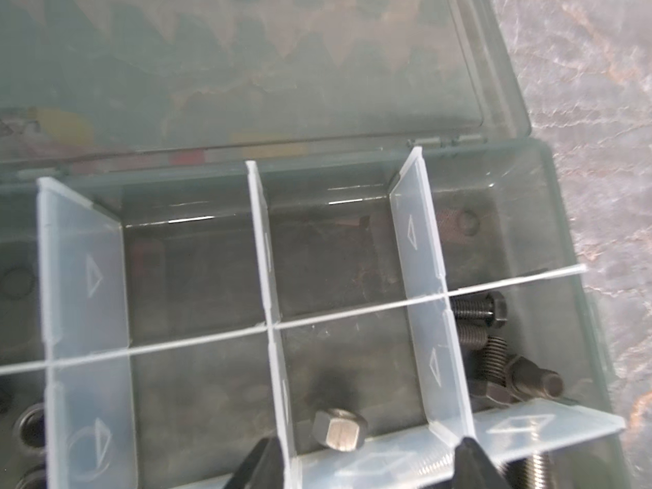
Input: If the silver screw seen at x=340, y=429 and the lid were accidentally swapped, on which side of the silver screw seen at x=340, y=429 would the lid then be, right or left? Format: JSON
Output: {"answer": "right"}
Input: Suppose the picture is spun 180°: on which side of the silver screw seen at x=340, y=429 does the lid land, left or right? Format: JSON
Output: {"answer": "right"}
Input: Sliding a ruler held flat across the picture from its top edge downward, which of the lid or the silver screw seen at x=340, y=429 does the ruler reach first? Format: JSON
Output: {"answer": "the lid"}
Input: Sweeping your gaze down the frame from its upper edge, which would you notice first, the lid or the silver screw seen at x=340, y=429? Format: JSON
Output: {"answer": "the lid"}
